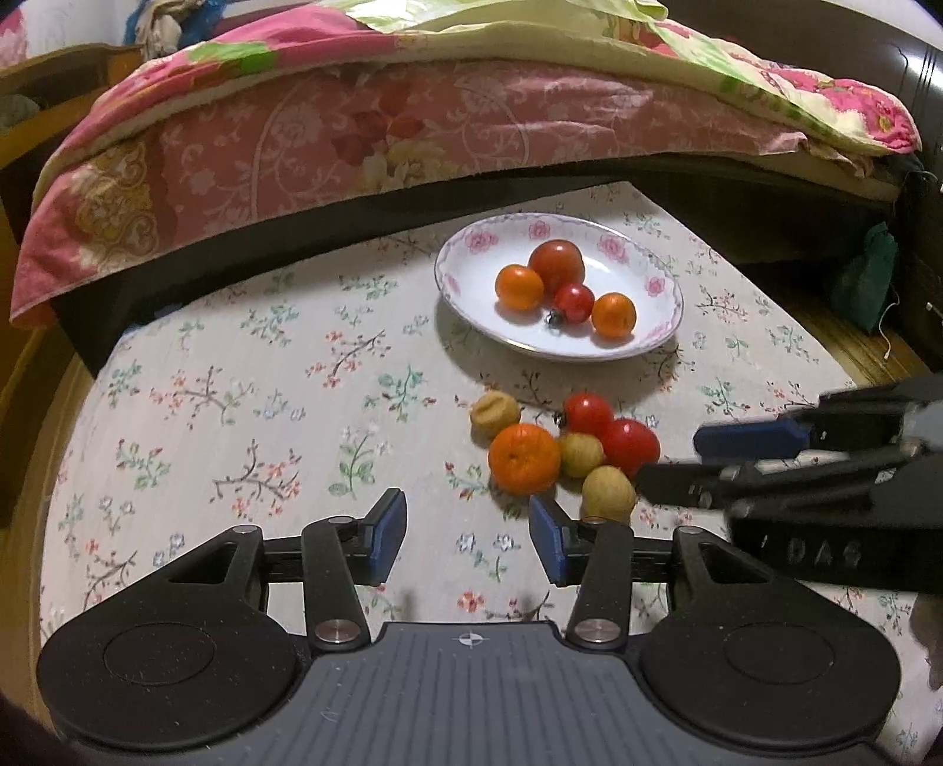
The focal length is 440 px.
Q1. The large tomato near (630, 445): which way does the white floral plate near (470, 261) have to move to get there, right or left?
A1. right

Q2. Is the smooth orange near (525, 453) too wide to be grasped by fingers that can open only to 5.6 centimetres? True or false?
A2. false

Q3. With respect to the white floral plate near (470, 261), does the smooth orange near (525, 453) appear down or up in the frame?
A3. down

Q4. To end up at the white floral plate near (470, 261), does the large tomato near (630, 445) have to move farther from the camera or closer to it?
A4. farther

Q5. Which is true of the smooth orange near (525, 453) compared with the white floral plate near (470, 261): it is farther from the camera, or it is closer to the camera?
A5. closer

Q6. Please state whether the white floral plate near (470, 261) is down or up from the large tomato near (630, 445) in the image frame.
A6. up

